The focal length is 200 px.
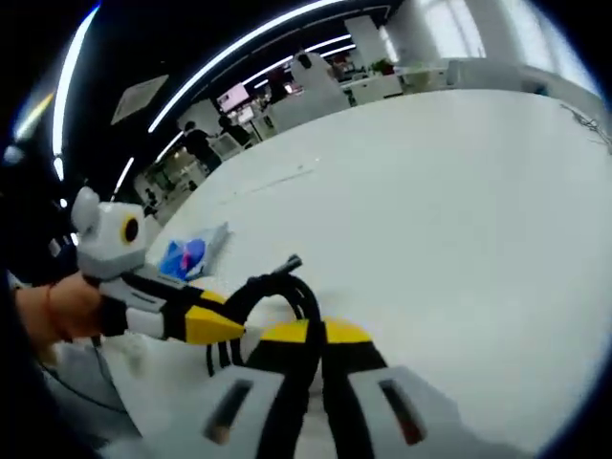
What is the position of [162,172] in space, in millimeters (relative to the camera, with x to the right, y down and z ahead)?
(-4454, -1780, 4414)

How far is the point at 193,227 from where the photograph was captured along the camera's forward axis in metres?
0.48

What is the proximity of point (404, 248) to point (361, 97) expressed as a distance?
2925 millimetres

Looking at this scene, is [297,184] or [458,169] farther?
[297,184]

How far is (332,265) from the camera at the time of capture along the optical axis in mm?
201

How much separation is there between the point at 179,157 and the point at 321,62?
192.20 inches

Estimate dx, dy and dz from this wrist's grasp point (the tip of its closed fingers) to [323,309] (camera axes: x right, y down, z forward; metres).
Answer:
(-0.003, 0.011, 0.040)

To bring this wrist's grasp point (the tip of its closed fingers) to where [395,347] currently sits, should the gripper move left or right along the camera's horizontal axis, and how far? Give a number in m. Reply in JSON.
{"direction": "right", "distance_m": 0.047}

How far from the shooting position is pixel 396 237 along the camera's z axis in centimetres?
19.0

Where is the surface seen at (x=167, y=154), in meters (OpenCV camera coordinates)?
(-4.265, -2.299, 4.344)

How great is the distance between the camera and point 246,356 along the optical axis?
158mm

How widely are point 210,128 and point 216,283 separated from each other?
6.18 m

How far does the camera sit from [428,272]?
148 millimetres

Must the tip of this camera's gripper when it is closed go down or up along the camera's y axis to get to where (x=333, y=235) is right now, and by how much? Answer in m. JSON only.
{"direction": "up", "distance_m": 0.053}

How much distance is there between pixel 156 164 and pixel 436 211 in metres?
6.55

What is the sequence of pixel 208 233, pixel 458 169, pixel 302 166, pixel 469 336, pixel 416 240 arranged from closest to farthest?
pixel 469 336 < pixel 416 240 < pixel 458 169 < pixel 208 233 < pixel 302 166

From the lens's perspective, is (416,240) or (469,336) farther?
(416,240)

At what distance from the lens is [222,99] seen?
8.956 feet

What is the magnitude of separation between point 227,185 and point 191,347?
1.763ft

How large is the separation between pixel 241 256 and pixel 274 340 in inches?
8.69

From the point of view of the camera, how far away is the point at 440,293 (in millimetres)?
131

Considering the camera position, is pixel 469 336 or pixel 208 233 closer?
pixel 469 336

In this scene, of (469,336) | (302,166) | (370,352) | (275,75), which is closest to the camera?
(370,352)

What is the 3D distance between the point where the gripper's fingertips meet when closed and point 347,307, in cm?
3.7

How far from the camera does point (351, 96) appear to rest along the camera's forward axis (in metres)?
2.32

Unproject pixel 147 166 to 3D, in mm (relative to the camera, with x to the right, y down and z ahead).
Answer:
(-4864, -1944, 4092)

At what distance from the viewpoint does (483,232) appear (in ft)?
0.47
